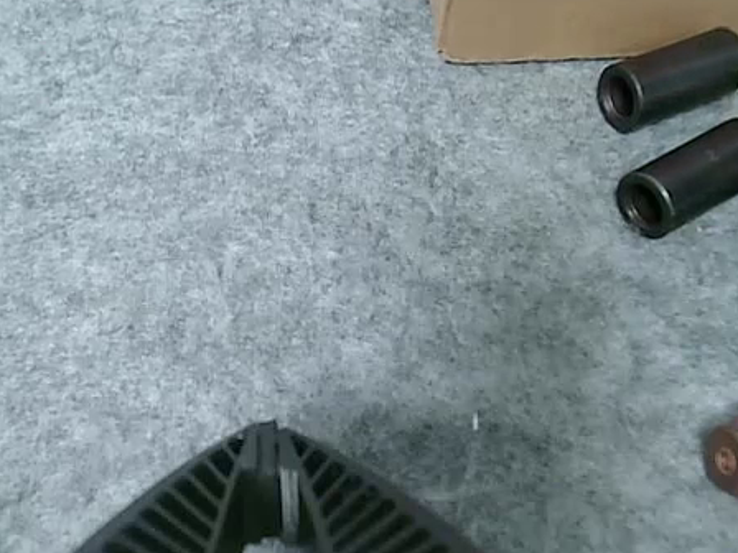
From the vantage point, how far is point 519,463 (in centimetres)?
16.5

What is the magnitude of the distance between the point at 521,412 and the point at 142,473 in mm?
86

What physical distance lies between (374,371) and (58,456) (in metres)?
0.074

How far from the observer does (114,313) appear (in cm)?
17.7

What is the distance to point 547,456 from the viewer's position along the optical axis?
0.166 m

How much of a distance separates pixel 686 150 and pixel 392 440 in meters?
0.101

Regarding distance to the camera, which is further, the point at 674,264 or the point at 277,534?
the point at 674,264

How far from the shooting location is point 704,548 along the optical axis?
159 millimetres

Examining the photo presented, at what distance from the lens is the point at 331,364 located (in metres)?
0.174

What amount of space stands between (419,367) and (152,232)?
2.99 inches

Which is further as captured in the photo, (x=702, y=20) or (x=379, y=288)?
(x=702, y=20)

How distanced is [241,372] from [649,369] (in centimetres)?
9.5

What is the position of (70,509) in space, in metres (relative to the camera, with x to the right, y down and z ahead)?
(-0.064, 0.050, 0.155)

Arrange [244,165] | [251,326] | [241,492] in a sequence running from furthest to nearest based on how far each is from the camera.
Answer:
[244,165], [251,326], [241,492]

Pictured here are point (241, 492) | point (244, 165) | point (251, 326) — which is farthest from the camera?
point (244, 165)

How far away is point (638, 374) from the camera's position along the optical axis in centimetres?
17.7

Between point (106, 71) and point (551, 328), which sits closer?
point (551, 328)

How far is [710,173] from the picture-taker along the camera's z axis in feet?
0.615

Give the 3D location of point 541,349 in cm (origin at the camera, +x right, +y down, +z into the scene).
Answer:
(4.1, 1.7, 17.8)

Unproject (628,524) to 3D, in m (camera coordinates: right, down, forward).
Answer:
(0.055, 0.053, 0.160)

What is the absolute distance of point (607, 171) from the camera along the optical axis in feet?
0.669

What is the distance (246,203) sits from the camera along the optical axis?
0.636 feet

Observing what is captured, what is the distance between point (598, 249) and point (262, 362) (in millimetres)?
89
